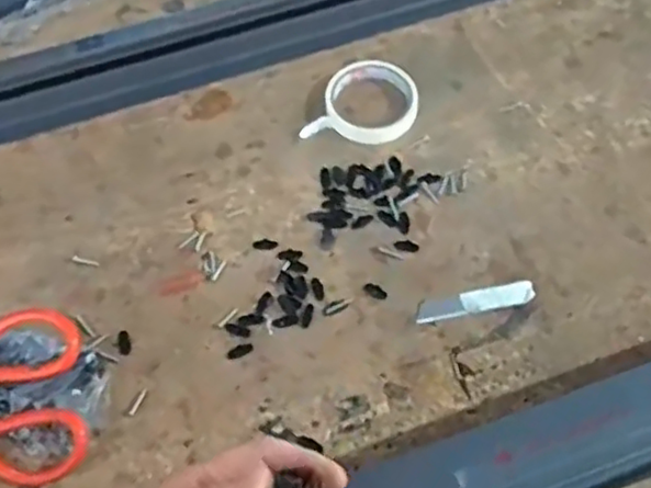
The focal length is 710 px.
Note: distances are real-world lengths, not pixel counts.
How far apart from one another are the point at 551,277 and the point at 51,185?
1.580 ft

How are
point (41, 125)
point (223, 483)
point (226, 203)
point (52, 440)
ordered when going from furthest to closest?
point (41, 125) > point (226, 203) > point (52, 440) > point (223, 483)

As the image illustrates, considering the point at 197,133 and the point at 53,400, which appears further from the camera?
the point at 197,133

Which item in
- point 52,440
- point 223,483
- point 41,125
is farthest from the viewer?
point 41,125

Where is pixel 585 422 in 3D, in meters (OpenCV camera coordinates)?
(0.188, 0.129, 0.514)

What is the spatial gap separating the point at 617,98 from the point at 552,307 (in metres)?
0.246

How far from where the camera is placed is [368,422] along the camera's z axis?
580mm

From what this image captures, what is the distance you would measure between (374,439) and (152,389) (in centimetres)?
19.0

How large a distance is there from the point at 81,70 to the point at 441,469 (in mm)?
502

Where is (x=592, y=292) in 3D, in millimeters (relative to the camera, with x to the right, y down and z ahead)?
(233, 42, 619)

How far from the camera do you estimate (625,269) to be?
0.634 m

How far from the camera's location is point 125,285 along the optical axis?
641 mm

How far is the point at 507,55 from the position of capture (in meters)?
0.749

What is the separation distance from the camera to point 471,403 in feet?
1.918

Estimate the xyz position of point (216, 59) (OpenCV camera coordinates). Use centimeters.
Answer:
(-11.6, -19.7, 75.9)

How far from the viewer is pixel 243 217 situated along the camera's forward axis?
2.201 feet

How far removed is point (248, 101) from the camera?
73.2 cm

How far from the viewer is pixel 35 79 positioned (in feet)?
2.261

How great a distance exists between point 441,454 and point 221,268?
25.7 centimetres

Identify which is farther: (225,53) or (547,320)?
(225,53)

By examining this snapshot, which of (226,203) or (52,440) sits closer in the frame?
(52,440)

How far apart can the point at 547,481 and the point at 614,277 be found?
7.92 inches

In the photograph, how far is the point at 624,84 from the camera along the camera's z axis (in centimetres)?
72.3
